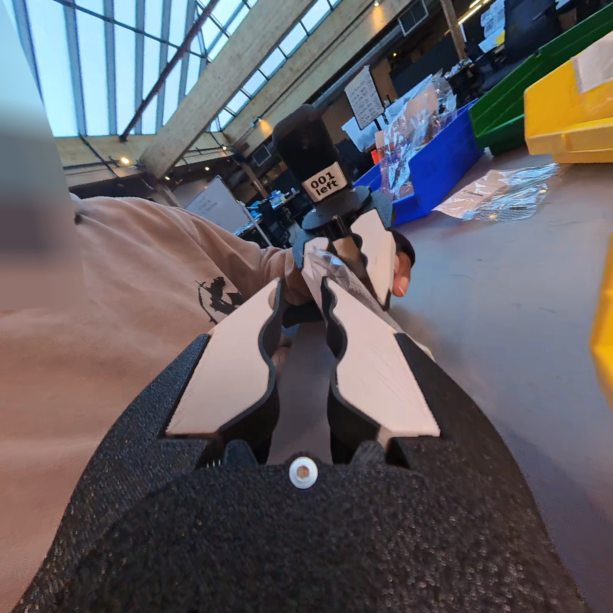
shallower of the spot at pixel (180, 56) and the spot at pixel (411, 403): spot at pixel (411, 403)
spatial distance the spot at pixel (109, 38) to the spot at pixel (568, 395) (cm): 678
the spot at pixel (31, 504) camera depth (cm): 15
further back: the spot at pixel (568, 395) or the spot at pixel (109, 38): spot at pixel (109, 38)
the spot at pixel (557, 551) depth (cm): 10
3D dist the spot at pixel (411, 403) to the spot at pixel (31, 504) (cm): 22
